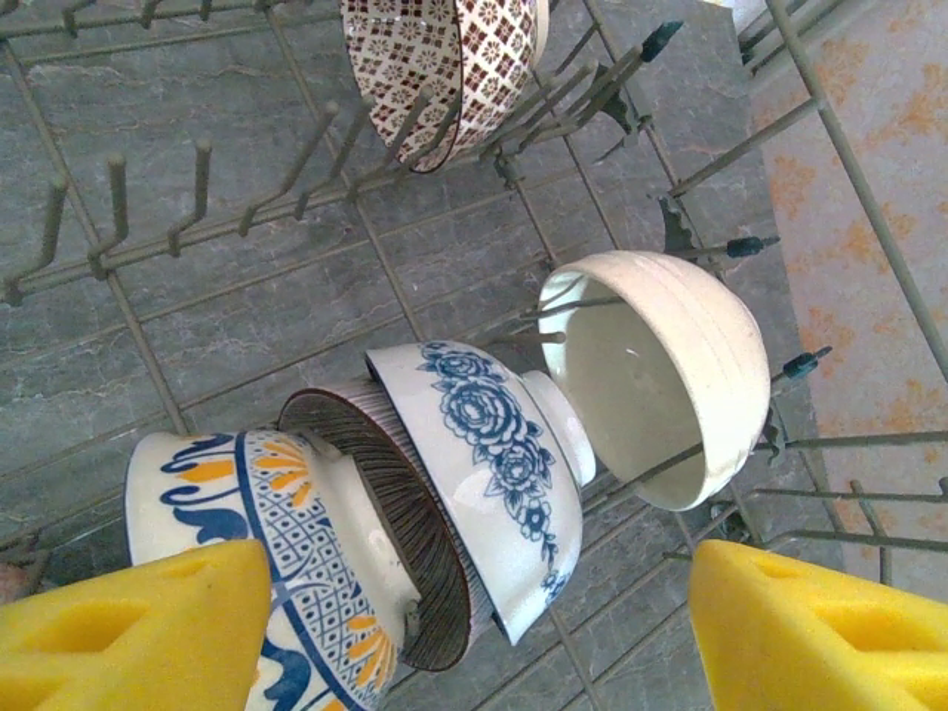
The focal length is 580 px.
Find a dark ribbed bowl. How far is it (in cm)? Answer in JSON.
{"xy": [353, 415], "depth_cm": 19.0}
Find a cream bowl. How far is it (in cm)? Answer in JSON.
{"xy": [653, 307], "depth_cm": 20.6}
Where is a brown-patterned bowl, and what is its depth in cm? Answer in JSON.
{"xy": [471, 48], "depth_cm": 19.8}
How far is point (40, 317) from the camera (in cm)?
24.8
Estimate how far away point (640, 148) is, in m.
0.408
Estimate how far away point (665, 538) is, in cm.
34.7
